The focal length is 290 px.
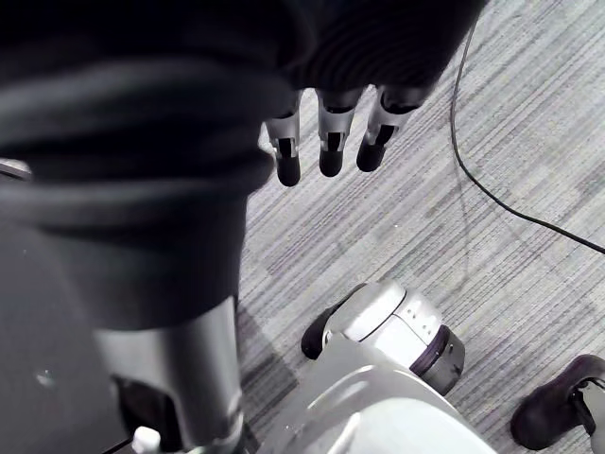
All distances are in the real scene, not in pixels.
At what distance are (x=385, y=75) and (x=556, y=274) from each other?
1.976ft

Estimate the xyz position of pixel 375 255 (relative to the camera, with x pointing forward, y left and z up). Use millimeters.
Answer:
(559, -160, -38)

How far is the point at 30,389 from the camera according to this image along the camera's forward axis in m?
0.229

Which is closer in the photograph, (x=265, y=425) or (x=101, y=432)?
(x=101, y=432)

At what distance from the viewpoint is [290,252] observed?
2.011 feet

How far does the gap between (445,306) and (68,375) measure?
0.549 meters

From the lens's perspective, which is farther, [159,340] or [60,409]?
[60,409]

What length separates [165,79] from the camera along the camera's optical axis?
0.145 feet

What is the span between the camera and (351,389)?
193 millimetres

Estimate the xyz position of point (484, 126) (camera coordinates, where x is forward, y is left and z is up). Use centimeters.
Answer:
(53.7, -35.9, 20.8)

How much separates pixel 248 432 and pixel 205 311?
643 mm

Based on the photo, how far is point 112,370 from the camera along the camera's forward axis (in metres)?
0.062

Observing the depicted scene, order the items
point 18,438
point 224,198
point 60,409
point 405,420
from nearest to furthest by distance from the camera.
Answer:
point 224,198, point 405,420, point 18,438, point 60,409

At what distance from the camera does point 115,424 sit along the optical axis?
10.21 inches

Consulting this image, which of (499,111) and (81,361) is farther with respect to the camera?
(499,111)

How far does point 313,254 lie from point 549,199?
433 millimetres

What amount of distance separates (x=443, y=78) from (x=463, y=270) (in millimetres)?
383

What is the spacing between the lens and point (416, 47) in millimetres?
64

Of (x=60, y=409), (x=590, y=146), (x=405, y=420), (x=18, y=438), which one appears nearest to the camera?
(x=405, y=420)

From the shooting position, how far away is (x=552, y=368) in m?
0.467

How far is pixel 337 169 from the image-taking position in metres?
0.188

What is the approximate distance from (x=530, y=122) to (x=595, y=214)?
0.193 m

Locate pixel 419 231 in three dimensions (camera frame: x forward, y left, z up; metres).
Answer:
(0.546, -0.240, 0.010)
